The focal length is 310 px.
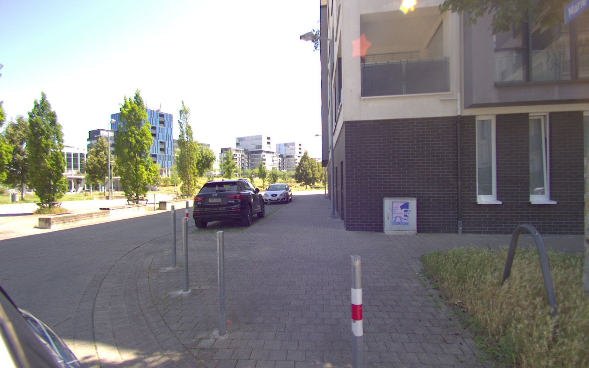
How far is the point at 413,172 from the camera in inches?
323

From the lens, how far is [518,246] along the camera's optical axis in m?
6.35

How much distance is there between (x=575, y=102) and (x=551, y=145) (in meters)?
1.08

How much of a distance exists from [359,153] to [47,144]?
1835 cm

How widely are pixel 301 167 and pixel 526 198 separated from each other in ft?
185

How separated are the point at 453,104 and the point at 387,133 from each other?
5.90 feet

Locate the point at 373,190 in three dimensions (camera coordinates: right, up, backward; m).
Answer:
(2.27, -0.20, -8.33)

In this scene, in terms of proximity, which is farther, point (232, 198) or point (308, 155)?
point (308, 155)

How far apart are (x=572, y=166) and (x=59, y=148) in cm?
2328

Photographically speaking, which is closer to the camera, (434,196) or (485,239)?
(485,239)

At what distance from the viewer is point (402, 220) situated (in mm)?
7849

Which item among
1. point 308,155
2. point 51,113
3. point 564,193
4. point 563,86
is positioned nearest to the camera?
point 563,86

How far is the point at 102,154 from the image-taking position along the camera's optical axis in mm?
38962

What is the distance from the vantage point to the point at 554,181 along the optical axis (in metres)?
7.65

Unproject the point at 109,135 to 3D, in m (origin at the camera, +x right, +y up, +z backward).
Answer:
(-17.24, 4.43, -29.20)

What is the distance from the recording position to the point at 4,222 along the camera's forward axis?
601 inches

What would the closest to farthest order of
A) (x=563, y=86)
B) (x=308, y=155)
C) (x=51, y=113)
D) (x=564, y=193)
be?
(x=563, y=86) < (x=564, y=193) < (x=51, y=113) < (x=308, y=155)

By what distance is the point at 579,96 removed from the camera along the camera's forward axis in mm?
7023

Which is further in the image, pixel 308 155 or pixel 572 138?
pixel 308 155

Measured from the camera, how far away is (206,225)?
1032cm

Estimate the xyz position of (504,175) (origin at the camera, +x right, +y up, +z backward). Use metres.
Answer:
(5.47, 0.18, -7.79)

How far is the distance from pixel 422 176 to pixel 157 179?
52.9ft

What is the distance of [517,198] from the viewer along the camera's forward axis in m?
7.73
